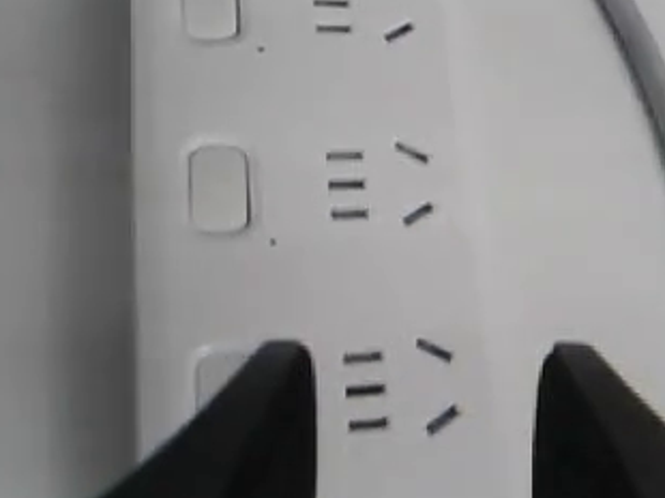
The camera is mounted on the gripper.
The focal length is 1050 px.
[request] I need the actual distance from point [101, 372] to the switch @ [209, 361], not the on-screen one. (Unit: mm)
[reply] 33
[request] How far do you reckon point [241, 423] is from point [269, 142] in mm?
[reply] 119
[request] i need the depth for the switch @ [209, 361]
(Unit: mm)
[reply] 197
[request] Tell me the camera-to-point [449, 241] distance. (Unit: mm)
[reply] 212
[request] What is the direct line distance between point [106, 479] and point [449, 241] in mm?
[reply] 82
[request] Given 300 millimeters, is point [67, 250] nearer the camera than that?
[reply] yep
